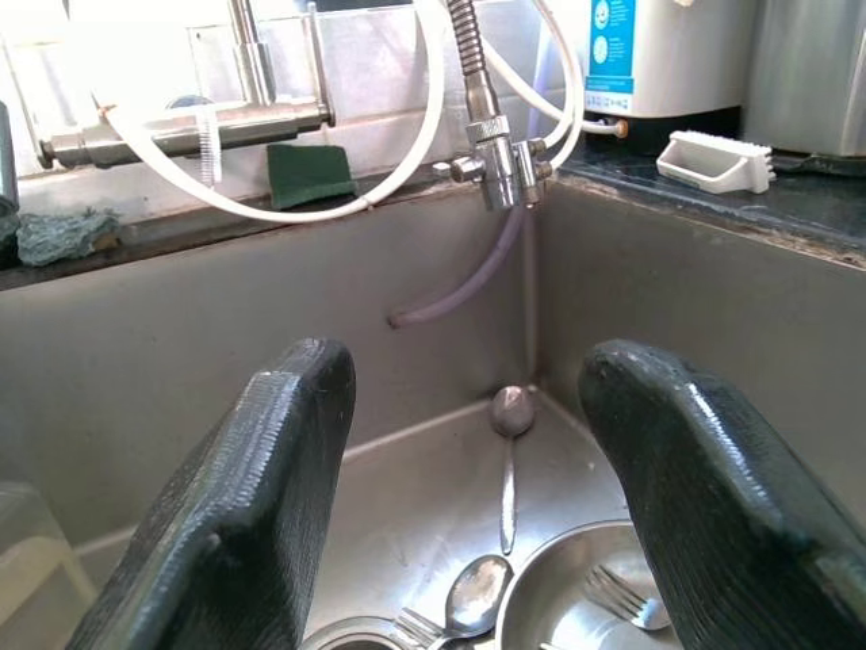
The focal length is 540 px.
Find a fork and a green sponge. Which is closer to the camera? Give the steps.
Fork: at (605, 588), depth ≈ 34.2 cm
Green sponge: at (305, 175), depth ≈ 41.6 cm
Depths: 34.2 < 41.6
Closer: fork
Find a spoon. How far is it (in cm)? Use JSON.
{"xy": [512, 412], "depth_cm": 49.1}
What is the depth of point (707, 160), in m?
0.34
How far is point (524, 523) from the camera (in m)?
0.41
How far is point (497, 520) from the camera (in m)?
0.41
